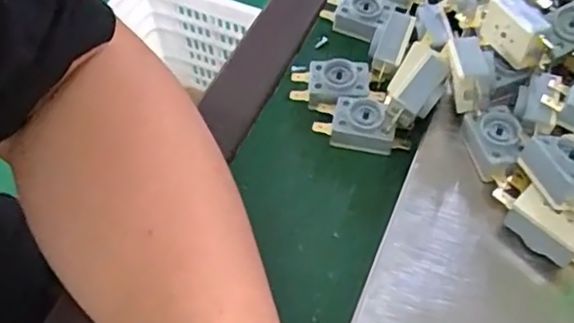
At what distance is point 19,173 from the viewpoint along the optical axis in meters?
0.296

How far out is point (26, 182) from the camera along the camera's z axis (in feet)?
0.963

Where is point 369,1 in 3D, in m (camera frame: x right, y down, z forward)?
(0.056, -0.109, 0.388)

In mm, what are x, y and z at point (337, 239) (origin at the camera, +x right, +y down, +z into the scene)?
(28, 42, 324)

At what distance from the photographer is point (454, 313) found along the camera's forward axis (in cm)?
27.7

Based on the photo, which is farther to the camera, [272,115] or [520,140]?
[272,115]

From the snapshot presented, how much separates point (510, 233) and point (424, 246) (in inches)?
1.83

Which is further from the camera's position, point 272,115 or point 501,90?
point 272,115

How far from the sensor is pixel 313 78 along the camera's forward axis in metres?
0.366

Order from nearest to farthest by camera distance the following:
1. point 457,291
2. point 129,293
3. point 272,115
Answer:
point 129,293 < point 457,291 < point 272,115

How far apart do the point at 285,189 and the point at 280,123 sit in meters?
0.048

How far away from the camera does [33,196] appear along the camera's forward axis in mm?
291

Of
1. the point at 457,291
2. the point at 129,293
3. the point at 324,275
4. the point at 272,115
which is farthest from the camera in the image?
the point at 272,115

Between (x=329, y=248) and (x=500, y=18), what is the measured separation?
162mm

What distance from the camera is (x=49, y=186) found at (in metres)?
0.286

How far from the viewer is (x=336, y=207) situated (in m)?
0.334

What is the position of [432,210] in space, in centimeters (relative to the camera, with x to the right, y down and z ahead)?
(7.7, 2.6, 30.6)

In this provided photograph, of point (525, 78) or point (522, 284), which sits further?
point (525, 78)

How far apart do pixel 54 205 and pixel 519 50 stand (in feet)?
0.825

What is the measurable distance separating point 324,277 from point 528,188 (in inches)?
4.54

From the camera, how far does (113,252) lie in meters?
0.261

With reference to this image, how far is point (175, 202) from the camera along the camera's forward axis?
0.852ft
